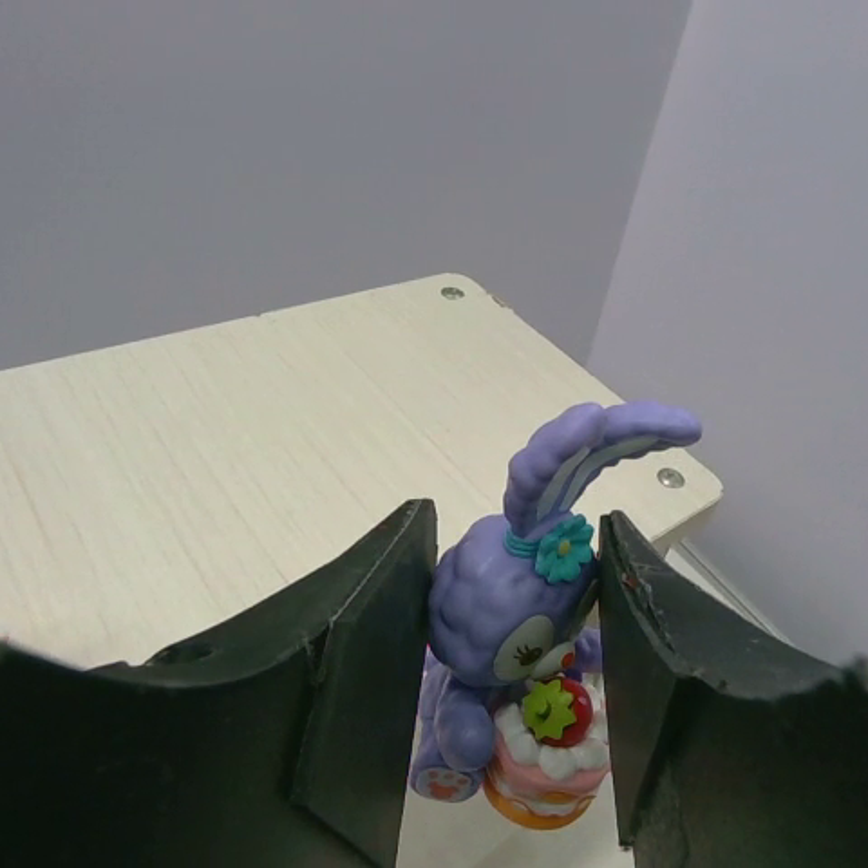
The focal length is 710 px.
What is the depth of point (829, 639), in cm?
70.9
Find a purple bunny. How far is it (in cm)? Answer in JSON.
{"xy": [516, 586], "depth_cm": 12.1}
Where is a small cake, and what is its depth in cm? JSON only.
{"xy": [548, 767], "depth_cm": 12.7}
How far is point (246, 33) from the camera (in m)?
0.44
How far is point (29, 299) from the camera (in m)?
0.45
